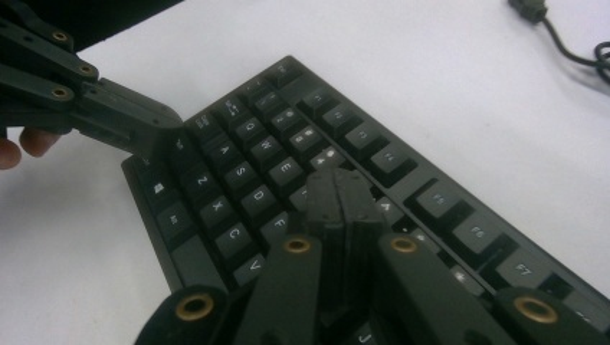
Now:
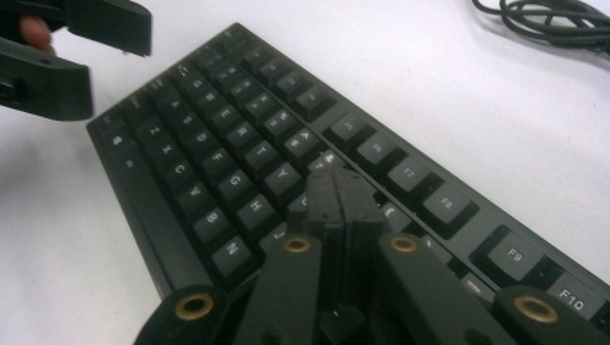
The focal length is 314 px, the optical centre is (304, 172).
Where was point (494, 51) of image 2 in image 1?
[588, 107]
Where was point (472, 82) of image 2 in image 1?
[566, 145]
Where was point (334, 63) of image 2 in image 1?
[399, 108]
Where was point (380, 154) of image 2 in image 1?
[483, 242]
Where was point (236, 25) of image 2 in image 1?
[289, 57]
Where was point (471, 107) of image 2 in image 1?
[568, 175]
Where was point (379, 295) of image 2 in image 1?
on the gripper
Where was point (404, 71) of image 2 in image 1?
[483, 124]
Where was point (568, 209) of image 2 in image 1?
out of view
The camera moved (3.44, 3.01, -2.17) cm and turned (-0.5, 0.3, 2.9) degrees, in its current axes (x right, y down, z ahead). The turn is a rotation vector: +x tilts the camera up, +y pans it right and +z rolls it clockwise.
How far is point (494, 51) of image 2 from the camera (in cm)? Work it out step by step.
Match in image 1: (588, 107)
Lens distortion: small
Corrected for the turn = (588, 107) rotated by (0.5, -0.3, -2.9) degrees = (582, 90)
Disparity in x = 582 - 494 = 88 px
Pixels from centre = 582 - 304 = 278 px
Depth = (focal length * move right - pixels from centre * move ahead) / disparity = (314 * 3.44 - 278 * (-2.17)) / 88 = (1080.16 - (-603.26)) / 88 = 1683.42 / 88 = 19.1 cm
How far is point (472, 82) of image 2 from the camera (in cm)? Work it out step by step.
Match in image 1: (566, 145)
Lens distortion: small
Corrected for the turn = (566, 145) rotated by (0.5, -0.3, -2.9) degrees = (562, 129)
Disparity in x = 562 - 472 = 90 px
Pixels from centre = 562 - 304 = 258 px
Depth = (focal length * move right - pixels from centre * move ahead) / disparity = (314 * 3.44 - 258 * (-2.17)) / 90 = (1080.16 - (-559.86)) / 90 = 1640.02 / 90 = 18.2 cm
